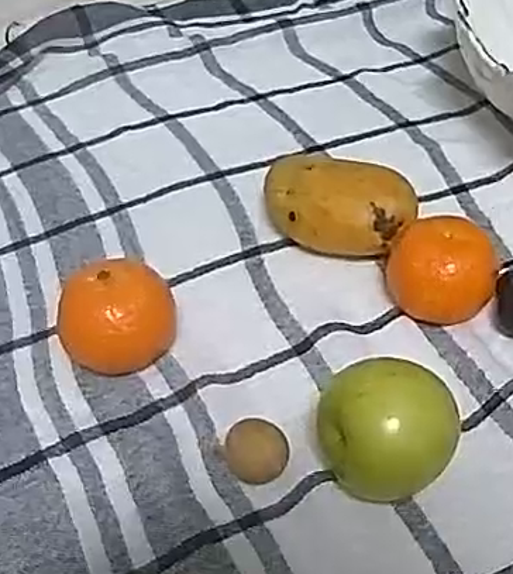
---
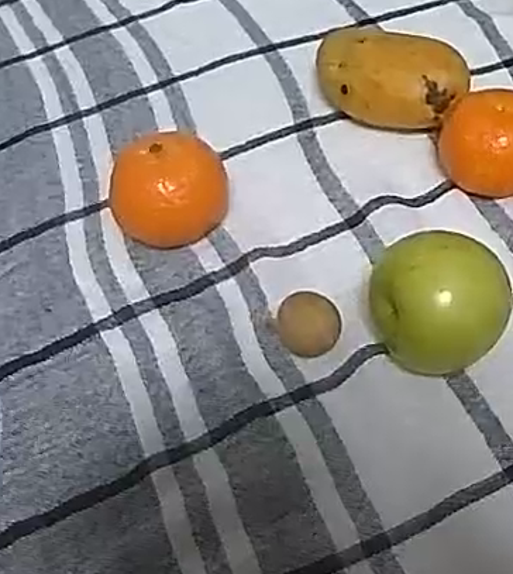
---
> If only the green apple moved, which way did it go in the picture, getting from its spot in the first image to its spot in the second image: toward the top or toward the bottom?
Toward the top.
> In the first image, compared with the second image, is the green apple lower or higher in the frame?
Lower.
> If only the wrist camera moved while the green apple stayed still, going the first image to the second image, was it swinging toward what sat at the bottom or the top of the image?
The bottom.
